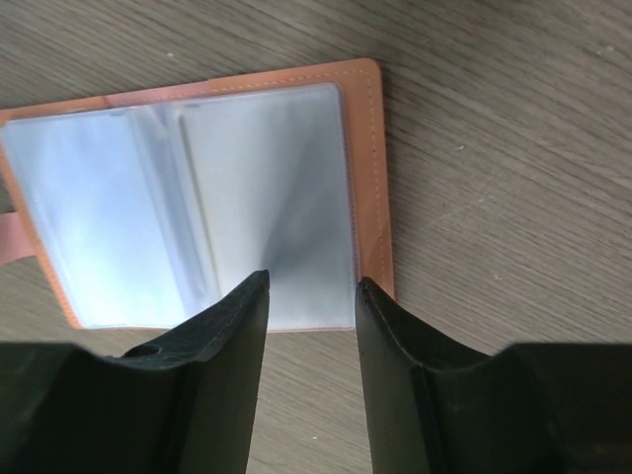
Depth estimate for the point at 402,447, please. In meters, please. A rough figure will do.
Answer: 0.07 m.
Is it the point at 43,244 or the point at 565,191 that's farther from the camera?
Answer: The point at 43,244.
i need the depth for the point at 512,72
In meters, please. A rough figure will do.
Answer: 0.12 m.
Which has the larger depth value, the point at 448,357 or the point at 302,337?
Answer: The point at 302,337.
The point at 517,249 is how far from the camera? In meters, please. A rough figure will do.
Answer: 0.14 m.
